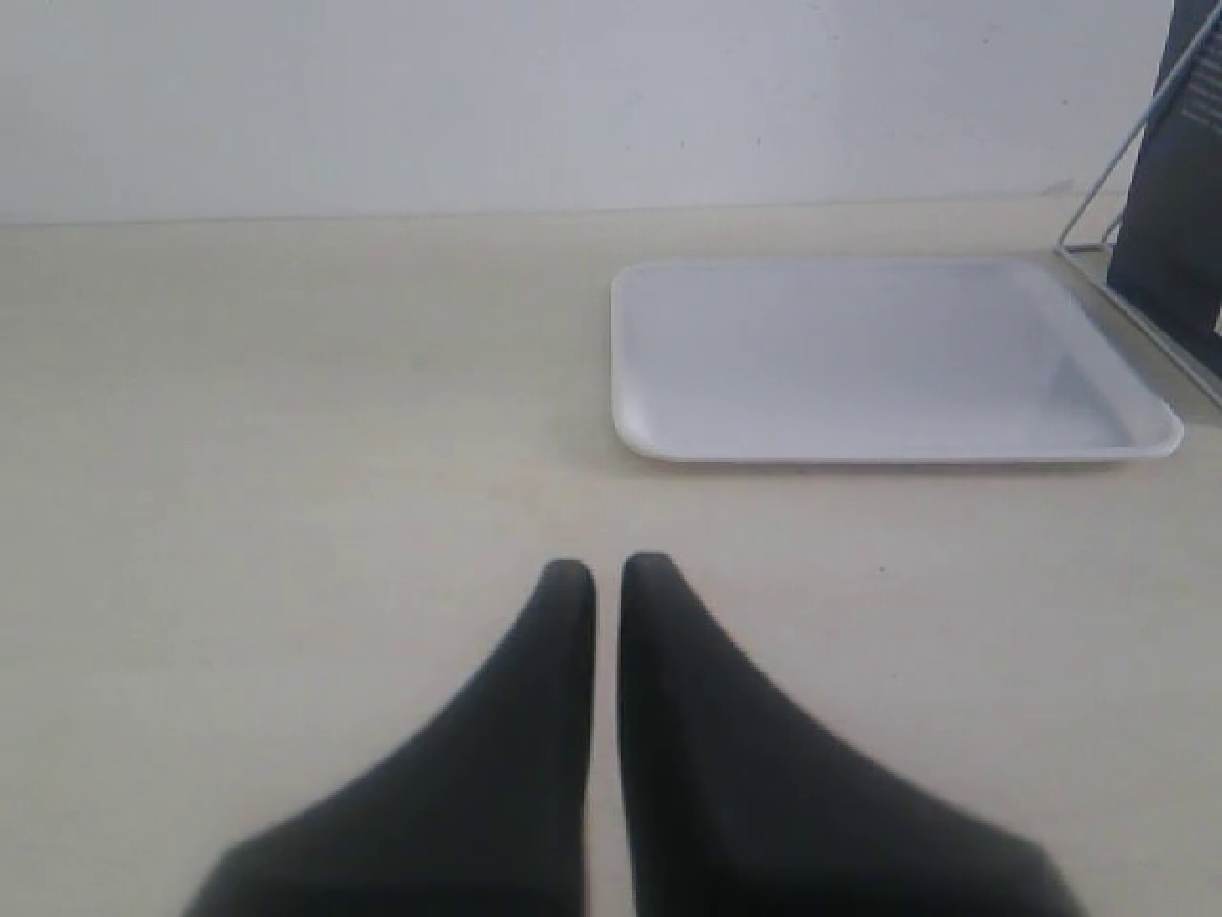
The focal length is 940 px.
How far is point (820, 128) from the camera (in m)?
0.660
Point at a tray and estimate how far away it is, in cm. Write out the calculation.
Position in the image: (869, 365)
Edges: (611, 360), (1125, 360)
Span in the image = 1125 - 611 = 514 px
True span ≈ 27.0 cm
Distance from the camera = focal length × true span / span in the image = 940 × 27.0 / 514 = 49.4 cm
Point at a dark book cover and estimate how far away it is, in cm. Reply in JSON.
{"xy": [1175, 213], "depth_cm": 50.3}
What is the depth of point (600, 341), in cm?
53.1
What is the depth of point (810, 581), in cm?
37.5
